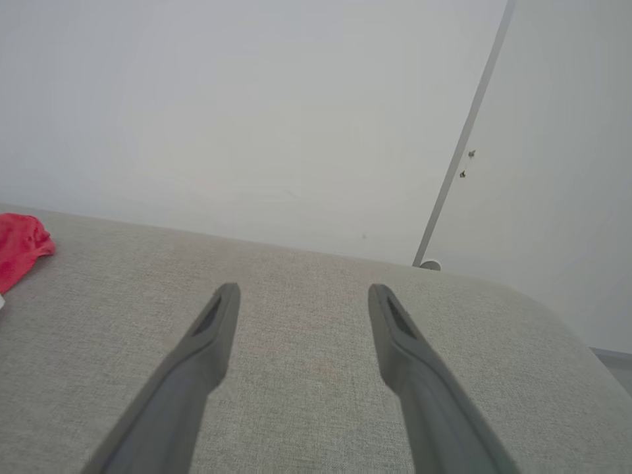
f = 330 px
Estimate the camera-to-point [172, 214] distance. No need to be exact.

0.58 metres.

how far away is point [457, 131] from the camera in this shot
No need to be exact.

0.50 metres.

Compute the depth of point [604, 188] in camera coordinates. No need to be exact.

0.58 metres.

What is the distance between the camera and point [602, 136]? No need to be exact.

0.53 metres.

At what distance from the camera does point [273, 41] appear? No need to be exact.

0.44 metres.

